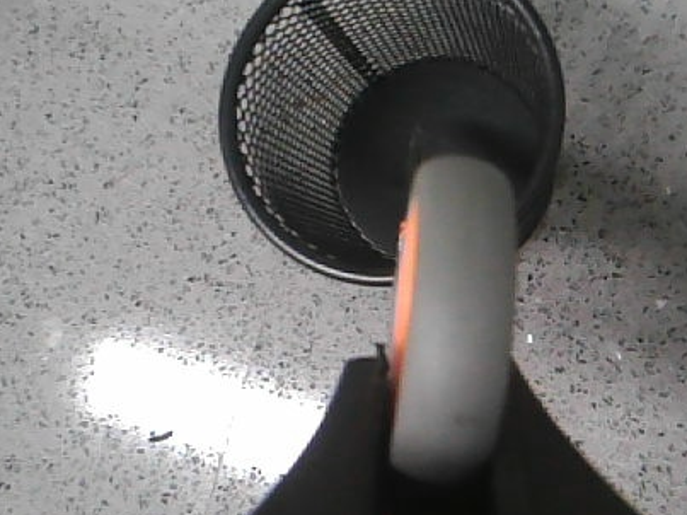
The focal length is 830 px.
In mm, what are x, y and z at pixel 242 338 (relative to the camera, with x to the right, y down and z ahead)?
(-36, 29, 314)

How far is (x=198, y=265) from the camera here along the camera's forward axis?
1.052 ft

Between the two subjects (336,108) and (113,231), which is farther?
(113,231)

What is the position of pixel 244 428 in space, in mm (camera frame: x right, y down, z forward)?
(-35, 61, 312)

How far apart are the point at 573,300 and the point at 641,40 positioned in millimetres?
96

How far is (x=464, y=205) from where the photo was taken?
0.280 feet

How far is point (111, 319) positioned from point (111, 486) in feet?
0.197

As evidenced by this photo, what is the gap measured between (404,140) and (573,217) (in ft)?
0.219

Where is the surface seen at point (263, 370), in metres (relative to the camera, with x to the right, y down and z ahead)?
(-0.029, 0.041, 0.312)

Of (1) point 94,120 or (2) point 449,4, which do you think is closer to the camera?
(2) point 449,4

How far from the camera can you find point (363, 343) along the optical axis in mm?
303

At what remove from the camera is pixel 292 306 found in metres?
0.311

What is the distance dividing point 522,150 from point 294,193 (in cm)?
8.9

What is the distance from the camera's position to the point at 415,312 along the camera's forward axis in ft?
0.269

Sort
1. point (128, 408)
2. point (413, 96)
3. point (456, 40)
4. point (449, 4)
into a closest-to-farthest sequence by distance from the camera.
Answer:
point (449, 4), point (456, 40), point (413, 96), point (128, 408)

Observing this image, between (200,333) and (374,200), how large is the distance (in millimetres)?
81

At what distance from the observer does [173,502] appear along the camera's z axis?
316mm

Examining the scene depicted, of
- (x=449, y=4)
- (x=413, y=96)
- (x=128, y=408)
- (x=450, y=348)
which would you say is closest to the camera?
(x=450, y=348)

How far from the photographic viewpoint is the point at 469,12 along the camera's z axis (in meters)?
0.248

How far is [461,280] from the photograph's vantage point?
0.081 m

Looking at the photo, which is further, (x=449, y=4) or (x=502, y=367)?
(x=449, y=4)

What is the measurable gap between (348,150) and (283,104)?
62 mm

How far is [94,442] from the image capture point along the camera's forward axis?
325 millimetres
